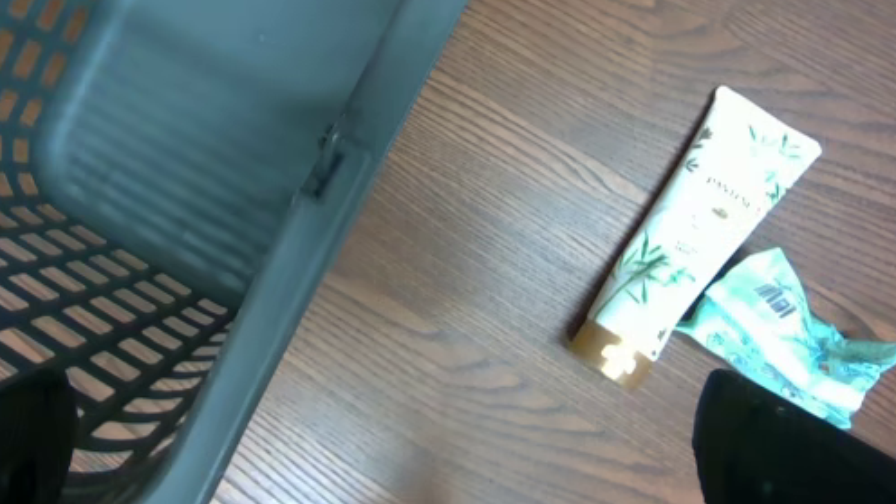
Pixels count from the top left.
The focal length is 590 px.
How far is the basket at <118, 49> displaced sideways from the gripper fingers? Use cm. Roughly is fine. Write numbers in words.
twenty-one centimetres left
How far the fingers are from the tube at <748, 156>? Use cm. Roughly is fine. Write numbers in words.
thirty-nine centimetres
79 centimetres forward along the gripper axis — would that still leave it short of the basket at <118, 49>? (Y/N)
N
